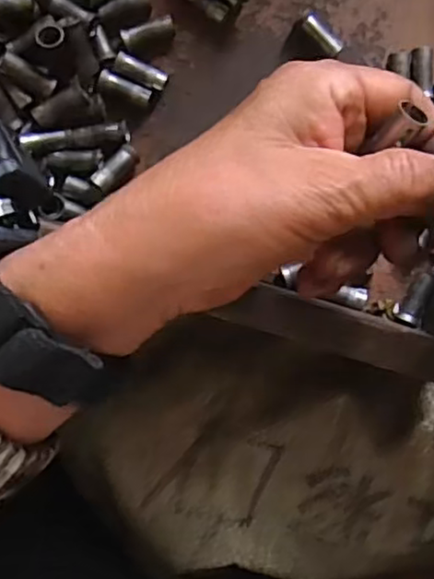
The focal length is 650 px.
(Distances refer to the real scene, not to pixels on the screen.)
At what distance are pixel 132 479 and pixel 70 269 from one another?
15.6 cm

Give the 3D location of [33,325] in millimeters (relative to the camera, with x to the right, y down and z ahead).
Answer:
(-55, 11, 201)

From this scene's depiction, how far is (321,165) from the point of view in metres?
0.198

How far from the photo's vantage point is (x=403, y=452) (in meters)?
0.320

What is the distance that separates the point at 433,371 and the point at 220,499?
12.3 centimetres

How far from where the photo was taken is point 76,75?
0.966 feet

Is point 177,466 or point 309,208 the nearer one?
point 309,208

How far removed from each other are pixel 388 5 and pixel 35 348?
0.749 feet

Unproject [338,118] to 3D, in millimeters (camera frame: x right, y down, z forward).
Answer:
(40, -56, 209)

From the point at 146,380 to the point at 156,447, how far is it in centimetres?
3.3

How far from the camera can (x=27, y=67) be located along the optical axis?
288 mm

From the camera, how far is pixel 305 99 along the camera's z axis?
0.206 m

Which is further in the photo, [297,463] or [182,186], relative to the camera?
[297,463]

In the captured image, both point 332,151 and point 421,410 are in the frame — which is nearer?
point 332,151

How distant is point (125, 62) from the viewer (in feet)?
0.972

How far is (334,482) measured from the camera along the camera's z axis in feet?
1.069

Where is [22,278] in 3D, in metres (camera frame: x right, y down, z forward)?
(-0.059, -0.004, 0.206)

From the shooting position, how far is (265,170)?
0.645 ft

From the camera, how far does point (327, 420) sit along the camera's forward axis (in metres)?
0.321

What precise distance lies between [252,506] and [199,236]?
7.12 inches

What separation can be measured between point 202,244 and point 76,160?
0.428ft
